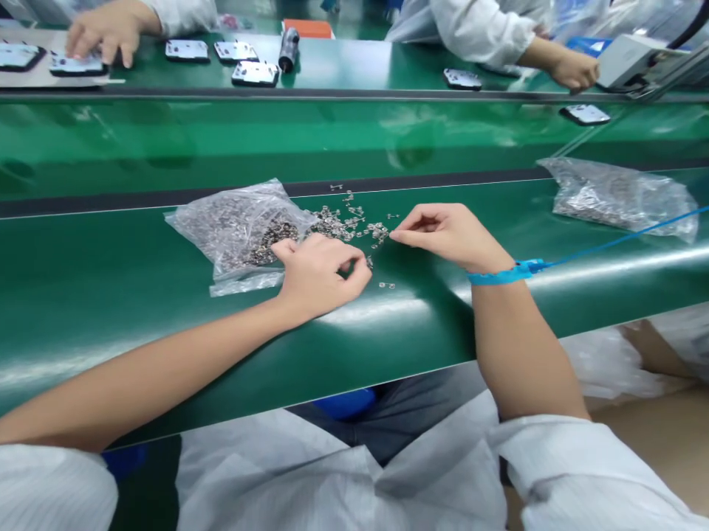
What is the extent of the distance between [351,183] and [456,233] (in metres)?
0.574

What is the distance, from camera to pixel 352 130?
911mm

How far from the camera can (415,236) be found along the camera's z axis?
272 millimetres

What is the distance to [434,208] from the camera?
0.865ft

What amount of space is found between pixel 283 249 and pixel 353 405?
1.456 feet

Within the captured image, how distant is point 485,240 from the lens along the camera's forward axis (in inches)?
9.98

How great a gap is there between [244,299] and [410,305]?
0.720 ft

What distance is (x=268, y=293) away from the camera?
0.290m

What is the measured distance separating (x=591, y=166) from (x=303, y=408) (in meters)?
0.835

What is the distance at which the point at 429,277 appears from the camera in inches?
14.56

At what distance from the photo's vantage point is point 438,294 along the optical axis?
14.21 inches

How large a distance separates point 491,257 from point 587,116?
769mm

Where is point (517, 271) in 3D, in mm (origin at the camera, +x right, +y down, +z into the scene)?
(162, 7, 240)

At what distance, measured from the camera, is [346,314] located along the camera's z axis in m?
0.286

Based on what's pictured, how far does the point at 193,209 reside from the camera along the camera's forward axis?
28.0cm

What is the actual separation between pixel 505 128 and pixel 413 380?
5.005ft

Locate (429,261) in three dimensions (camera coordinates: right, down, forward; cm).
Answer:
(12.2, -1.0, 38.8)

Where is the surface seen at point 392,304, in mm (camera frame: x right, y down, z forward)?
(50, 69, 315)
